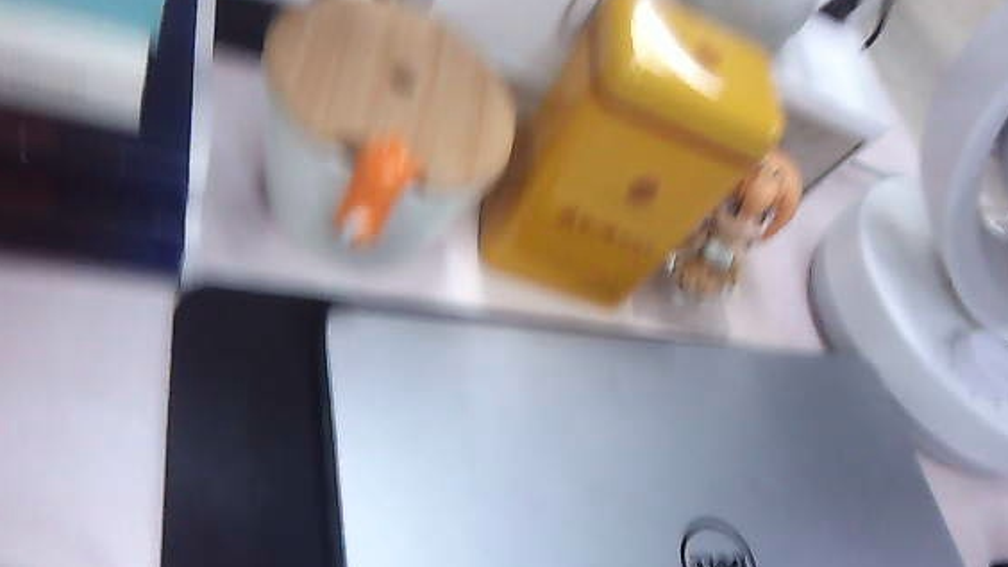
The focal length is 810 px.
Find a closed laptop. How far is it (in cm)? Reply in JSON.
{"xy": [647, 530], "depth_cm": 34.9}
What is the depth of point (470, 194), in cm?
33.7
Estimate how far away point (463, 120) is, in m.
0.343
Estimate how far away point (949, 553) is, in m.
0.436
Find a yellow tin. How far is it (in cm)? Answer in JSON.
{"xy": [638, 142], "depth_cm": 34.7}
